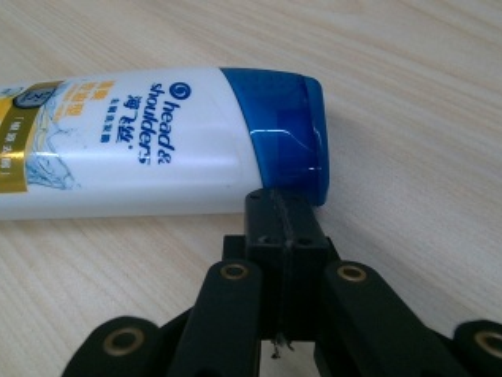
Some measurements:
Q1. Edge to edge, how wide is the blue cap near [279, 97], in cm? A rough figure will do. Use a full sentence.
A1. The blue cap near [279, 97] is approximately 2 cm in width.

